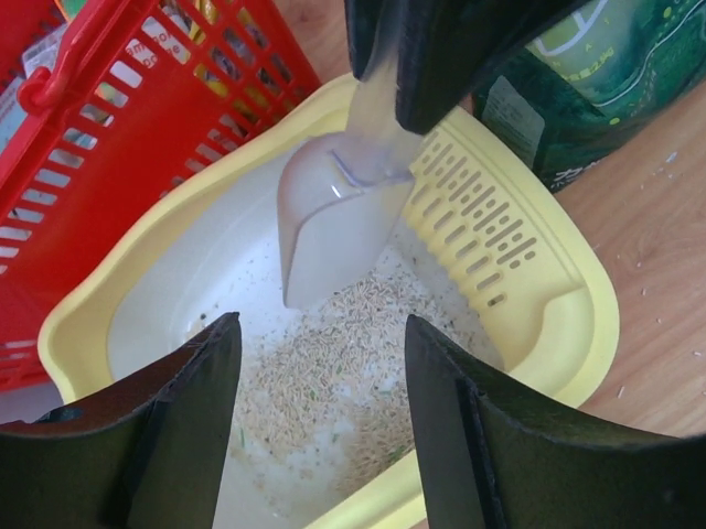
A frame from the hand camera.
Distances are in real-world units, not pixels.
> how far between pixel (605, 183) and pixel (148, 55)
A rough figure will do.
~32 cm
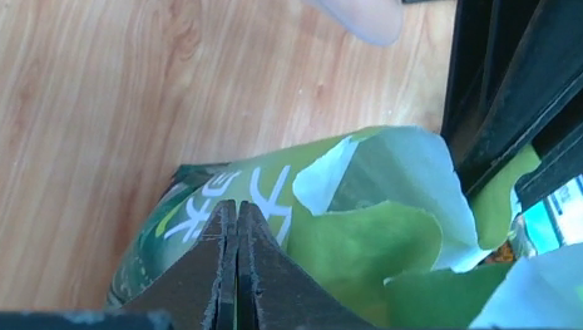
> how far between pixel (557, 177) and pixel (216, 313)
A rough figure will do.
~10 cm
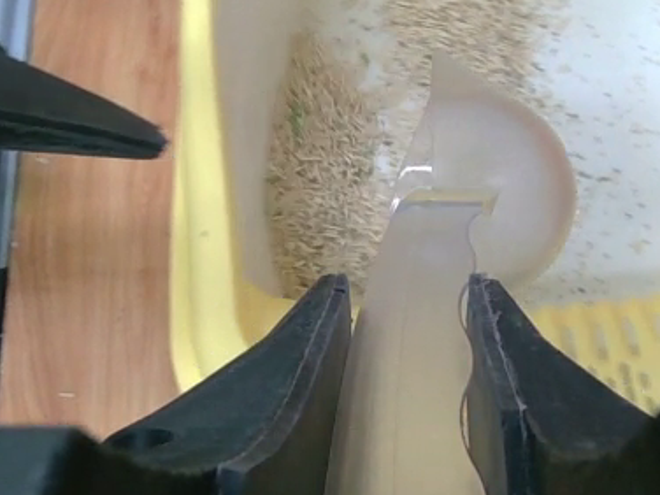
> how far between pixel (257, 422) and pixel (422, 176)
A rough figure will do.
~11 cm
